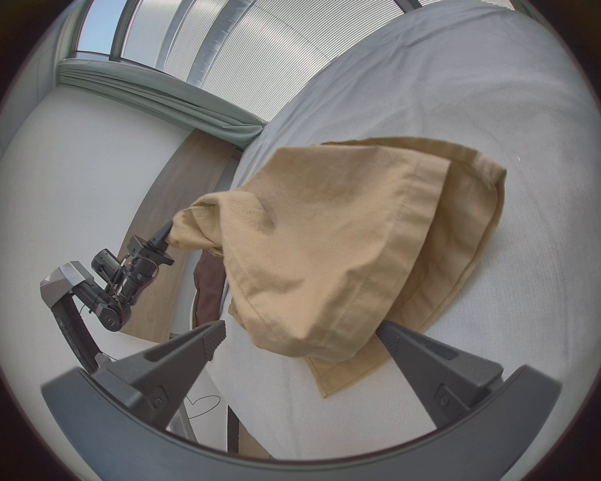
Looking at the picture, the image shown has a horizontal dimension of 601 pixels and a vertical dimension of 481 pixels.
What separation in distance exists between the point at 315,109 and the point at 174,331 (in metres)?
1.178

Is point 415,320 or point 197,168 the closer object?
point 415,320

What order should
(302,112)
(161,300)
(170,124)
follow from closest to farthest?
1. (302,112)
2. (161,300)
3. (170,124)

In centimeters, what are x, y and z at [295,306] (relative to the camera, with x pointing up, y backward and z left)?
(-4.3, -10.1, 0.3)

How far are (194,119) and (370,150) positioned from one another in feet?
4.574

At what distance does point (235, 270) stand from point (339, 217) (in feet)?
0.319

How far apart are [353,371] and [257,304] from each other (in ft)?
0.332

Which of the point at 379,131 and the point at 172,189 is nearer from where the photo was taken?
the point at 379,131

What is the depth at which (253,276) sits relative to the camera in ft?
0.401

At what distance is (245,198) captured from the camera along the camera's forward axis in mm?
206

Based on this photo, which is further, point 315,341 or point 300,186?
point 300,186

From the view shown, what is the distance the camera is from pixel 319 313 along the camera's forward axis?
0.279ft

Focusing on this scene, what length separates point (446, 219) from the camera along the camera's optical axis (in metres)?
0.093

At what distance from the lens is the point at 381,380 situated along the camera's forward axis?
0.304ft

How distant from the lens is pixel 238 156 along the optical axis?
124.1 centimetres

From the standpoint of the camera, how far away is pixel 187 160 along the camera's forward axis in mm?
941

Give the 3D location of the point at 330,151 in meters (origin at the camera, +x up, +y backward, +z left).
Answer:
(0.085, -0.141, -0.029)

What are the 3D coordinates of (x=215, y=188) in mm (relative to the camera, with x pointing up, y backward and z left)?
(375, -1055, 606)

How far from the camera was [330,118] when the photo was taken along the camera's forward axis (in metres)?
0.304

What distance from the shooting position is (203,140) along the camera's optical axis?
1044 mm

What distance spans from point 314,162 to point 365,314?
0.144 m

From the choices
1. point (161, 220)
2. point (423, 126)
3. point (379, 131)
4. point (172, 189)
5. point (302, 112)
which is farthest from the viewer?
point (172, 189)

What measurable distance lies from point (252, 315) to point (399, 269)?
9.9 cm
